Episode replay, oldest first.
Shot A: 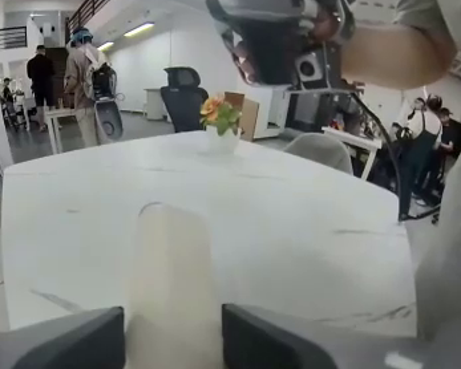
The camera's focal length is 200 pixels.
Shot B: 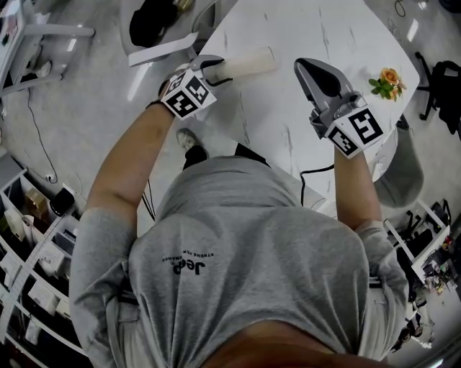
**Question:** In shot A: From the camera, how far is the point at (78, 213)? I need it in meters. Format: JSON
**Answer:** {"value_m": 0.208}

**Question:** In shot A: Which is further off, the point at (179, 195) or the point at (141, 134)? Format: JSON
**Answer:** {"value": "point at (141, 134)"}

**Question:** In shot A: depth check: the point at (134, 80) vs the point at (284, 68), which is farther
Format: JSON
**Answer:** {"value": "point at (134, 80)"}

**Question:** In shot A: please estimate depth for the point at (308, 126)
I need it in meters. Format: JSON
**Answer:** {"value_m": 5.571}

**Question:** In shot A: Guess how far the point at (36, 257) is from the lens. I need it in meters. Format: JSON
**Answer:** {"value_m": 0.127}

